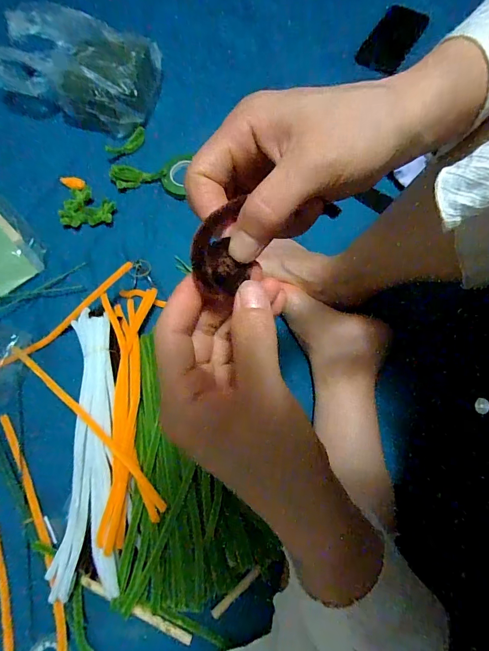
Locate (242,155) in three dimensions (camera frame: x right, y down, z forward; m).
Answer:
(-0.001, -0.082, 0.174)

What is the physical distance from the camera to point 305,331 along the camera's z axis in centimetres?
48.0

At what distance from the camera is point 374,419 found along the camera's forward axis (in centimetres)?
43.6

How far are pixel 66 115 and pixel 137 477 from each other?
1.823 feet

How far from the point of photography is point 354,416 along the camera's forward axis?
44.0cm

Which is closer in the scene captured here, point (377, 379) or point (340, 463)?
point (340, 463)

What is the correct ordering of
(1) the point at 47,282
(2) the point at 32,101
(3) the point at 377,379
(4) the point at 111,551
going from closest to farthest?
(4) the point at 111,551 → (3) the point at 377,379 → (1) the point at 47,282 → (2) the point at 32,101

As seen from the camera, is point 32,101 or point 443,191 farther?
point 32,101

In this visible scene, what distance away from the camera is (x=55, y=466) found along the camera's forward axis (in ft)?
1.413

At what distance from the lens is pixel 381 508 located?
1.220 feet

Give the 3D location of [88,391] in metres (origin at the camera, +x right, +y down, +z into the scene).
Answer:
(-0.181, 0.076, 0.417)

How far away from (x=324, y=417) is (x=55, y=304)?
388 millimetres

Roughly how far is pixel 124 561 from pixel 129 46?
2.388 feet

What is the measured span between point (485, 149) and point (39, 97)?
24.82 inches

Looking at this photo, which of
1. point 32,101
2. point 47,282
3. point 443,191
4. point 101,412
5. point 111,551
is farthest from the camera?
point 32,101

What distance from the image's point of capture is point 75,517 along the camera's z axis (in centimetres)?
37.4

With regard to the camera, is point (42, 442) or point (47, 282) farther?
point (47, 282)

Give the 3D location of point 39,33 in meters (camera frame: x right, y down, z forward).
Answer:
(-0.317, -0.454, 0.560)

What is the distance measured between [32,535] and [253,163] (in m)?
0.451

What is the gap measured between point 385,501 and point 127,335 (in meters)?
0.351

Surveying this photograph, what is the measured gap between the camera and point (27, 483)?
1.401ft

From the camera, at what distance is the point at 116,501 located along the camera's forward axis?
1.249 ft

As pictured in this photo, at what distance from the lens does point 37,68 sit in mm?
535
